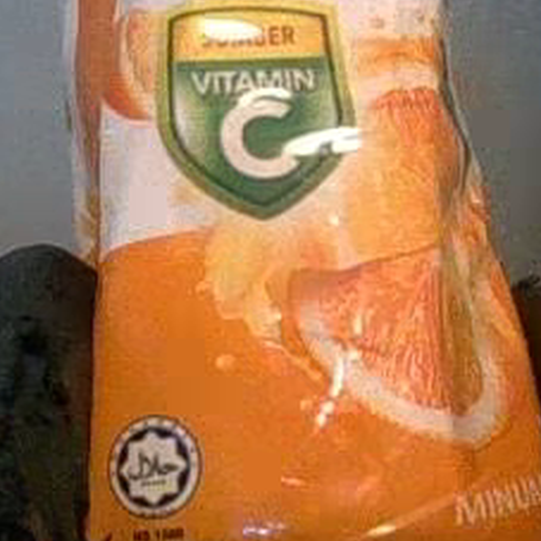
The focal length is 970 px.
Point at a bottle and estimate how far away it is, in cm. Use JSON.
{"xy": [320, 480], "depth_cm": 7.3}
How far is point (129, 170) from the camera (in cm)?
8.9
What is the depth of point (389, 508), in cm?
7.3
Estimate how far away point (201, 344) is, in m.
0.08
